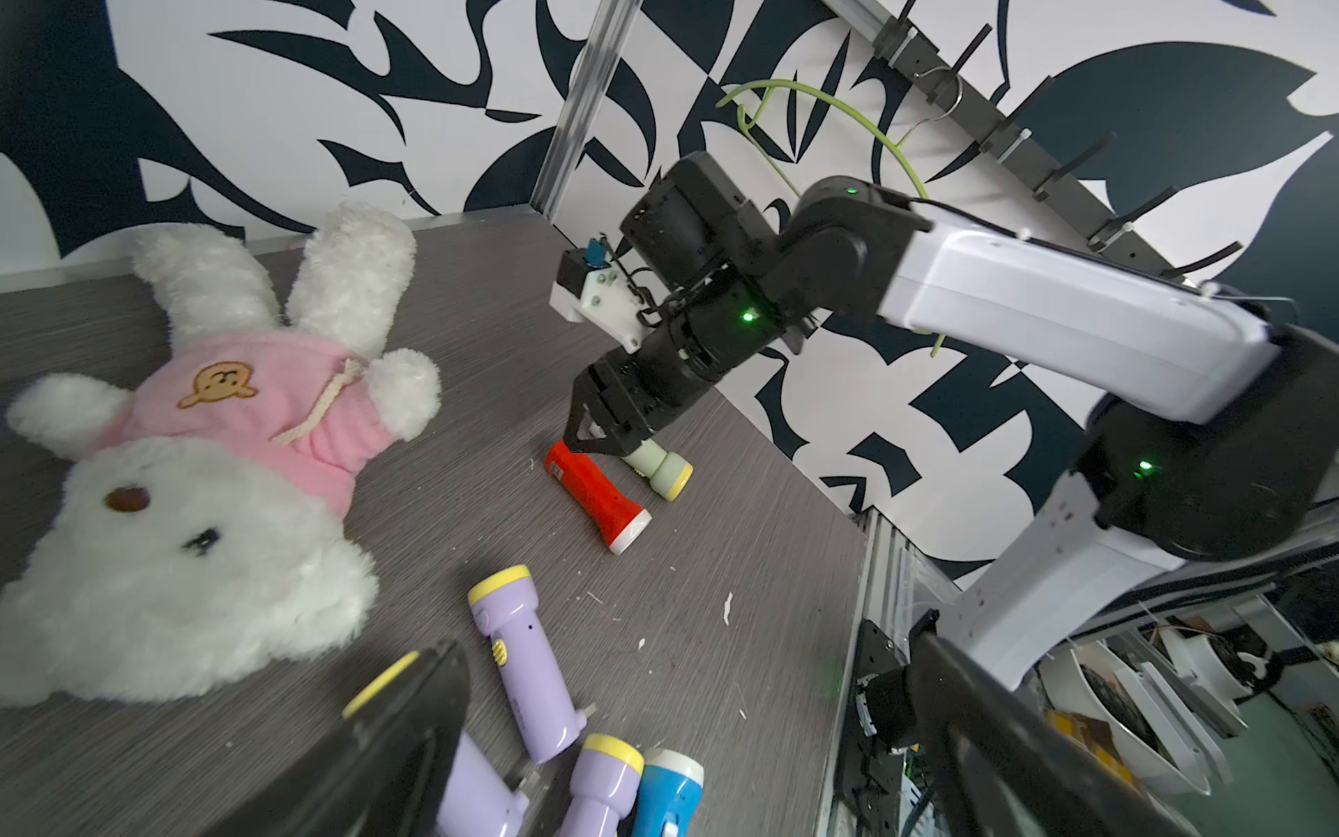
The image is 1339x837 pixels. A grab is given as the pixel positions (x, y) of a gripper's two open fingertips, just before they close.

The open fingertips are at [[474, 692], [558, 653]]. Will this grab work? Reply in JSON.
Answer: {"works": true}

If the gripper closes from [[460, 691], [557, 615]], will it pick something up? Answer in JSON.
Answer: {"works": true}

